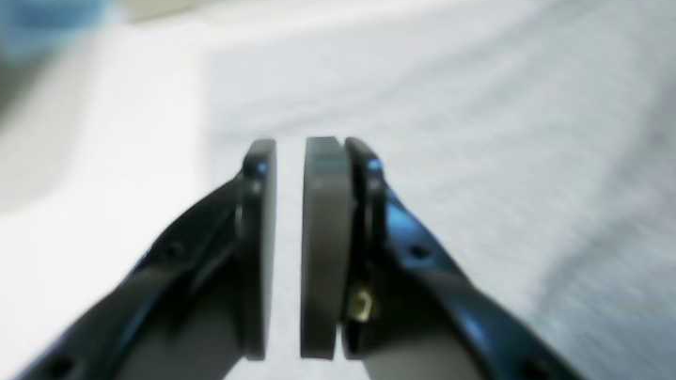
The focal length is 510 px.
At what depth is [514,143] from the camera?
16.06 inches

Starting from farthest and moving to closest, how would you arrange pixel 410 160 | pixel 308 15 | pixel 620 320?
pixel 308 15
pixel 410 160
pixel 620 320

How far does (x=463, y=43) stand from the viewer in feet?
1.707

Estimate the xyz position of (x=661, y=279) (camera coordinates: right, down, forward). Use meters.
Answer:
(0.190, 0.053, 0.310)

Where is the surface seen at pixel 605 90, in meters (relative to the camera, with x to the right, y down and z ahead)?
(0.224, -0.083, 0.444)

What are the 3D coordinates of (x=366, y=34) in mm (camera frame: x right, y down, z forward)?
(29, -168, 558)

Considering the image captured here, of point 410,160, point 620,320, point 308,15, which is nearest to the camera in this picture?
point 620,320

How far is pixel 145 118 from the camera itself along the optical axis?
1.590ft

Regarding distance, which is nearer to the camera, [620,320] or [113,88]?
[620,320]

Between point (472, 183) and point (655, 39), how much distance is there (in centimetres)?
26.3

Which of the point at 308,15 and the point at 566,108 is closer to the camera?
the point at 566,108

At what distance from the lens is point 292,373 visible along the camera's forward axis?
0.285 metres

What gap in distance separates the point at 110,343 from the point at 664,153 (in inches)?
16.48

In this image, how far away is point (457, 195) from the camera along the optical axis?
375 millimetres

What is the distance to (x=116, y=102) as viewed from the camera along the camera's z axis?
509 mm

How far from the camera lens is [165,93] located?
512mm

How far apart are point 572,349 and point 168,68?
1.525 feet

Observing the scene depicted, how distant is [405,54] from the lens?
52.1 cm

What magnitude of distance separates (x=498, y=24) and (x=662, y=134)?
0.680ft

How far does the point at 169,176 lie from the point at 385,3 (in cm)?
34.0

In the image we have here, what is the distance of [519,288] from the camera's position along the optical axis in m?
0.314

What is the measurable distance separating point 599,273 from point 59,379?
1.060 feet
